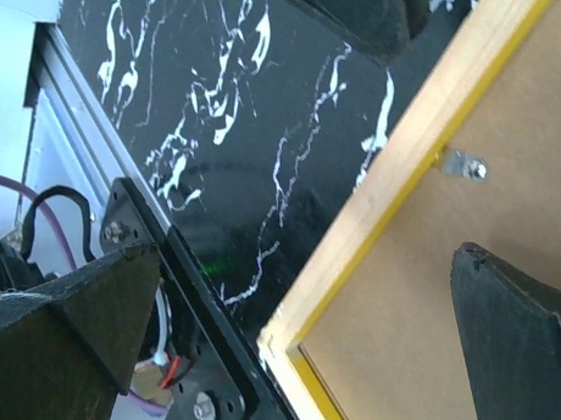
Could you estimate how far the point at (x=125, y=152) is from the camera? 39.0 cm
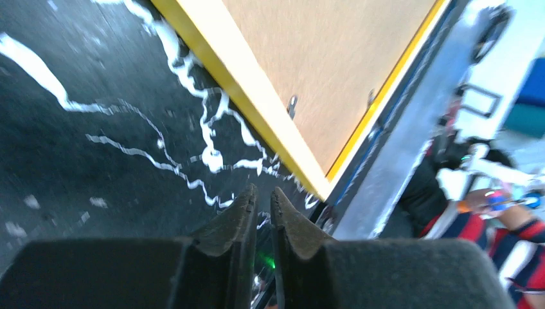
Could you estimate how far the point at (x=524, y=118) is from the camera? 214.8 cm
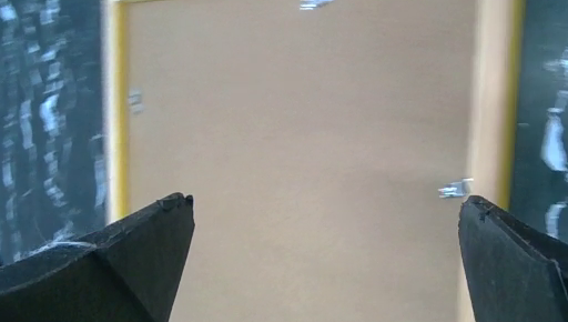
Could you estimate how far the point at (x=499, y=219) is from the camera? 11.3 cm
